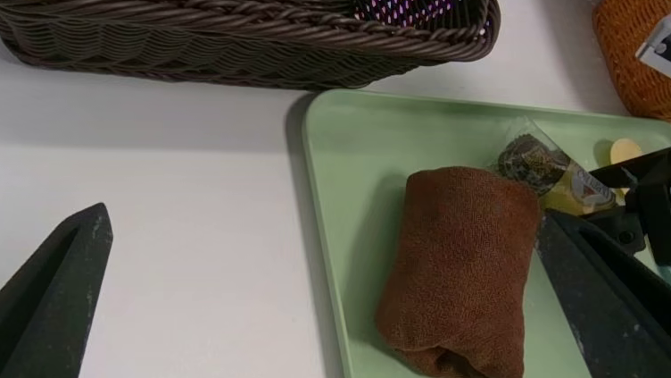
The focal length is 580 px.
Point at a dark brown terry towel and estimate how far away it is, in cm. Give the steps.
Position in the image: (450, 311)
Opposite edges: (392, 267), (525, 281)
Size in the image = √((525 − 392)² + (281 − 267)²) = 134 px
Actual size ≈ 7.4 cm
Depth = focal length × actual size ÷ size in the image = 580 × 7.4 ÷ 134 = 32.0 cm
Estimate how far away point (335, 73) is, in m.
0.355
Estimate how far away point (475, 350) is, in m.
0.302
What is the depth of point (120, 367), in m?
0.283
